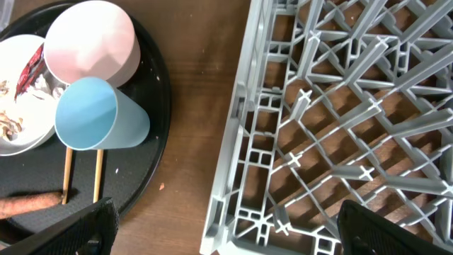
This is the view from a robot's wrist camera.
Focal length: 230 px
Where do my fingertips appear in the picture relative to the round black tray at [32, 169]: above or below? below
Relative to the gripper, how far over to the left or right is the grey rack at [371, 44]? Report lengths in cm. 12.2 centimeters to the right
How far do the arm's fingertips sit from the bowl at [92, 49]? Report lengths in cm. 34.4 centimeters
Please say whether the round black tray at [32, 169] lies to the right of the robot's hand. no
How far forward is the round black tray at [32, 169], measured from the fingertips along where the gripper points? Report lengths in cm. 20.3 centimeters
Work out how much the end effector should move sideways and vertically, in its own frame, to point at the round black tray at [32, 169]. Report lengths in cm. 28.3 centimeters to the left, 12.4 centimeters down
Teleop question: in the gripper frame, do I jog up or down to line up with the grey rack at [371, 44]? up
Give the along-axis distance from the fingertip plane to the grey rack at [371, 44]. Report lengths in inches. 5.1 inches
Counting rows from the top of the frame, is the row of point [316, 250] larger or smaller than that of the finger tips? larger
